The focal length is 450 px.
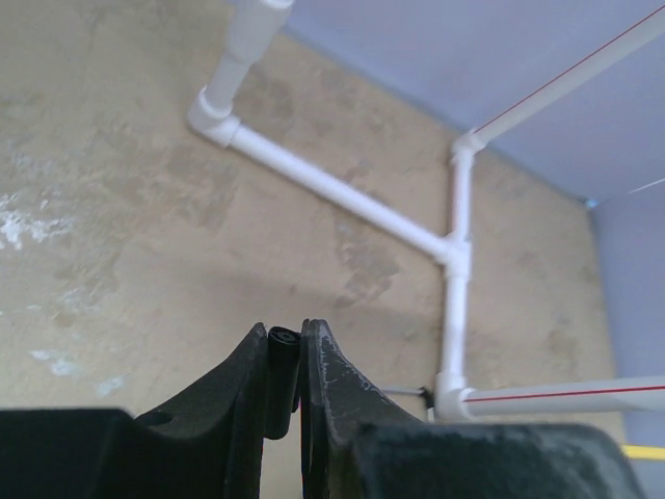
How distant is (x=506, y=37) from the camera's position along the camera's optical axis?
0.61 m

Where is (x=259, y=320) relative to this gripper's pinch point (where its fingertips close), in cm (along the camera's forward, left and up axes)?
(28.1, 5.8, -4.3)

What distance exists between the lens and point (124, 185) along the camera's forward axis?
39.5 centimetres

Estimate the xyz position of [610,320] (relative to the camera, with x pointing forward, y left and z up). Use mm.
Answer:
(815, -501, -129)

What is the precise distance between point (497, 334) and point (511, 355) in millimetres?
37

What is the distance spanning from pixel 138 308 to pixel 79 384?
0.238ft

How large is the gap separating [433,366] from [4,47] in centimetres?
53.7

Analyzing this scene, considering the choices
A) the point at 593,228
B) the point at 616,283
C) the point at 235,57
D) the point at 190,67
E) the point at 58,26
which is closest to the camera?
the point at 235,57

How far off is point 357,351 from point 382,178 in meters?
0.23

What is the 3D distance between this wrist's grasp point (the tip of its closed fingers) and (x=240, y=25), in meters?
0.27

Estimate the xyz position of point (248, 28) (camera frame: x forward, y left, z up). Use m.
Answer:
(0.328, 0.062, 0.163)

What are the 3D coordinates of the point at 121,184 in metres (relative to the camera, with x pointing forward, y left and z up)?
(0.393, 0.190, 0.058)

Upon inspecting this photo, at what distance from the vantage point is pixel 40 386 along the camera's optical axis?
0.32 meters

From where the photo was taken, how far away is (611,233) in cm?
90.5

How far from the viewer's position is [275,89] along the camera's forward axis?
0.53 metres

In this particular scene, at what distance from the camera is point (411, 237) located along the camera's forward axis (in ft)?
1.83

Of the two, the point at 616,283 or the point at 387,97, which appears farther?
the point at 616,283

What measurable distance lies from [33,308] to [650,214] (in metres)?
0.99

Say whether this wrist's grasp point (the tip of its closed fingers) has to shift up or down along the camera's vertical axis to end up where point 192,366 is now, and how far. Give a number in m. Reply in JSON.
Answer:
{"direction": "down", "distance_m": 0.076}

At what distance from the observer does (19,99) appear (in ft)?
1.20

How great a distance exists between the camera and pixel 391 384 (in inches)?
19.51

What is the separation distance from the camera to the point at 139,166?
0.41m

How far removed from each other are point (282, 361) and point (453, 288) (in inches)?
18.16

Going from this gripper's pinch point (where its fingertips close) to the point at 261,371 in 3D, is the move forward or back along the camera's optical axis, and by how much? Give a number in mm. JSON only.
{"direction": "back", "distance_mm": 41}

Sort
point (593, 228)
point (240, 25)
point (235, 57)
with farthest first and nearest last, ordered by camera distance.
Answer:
1. point (593, 228)
2. point (235, 57)
3. point (240, 25)

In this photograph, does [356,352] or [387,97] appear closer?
[356,352]
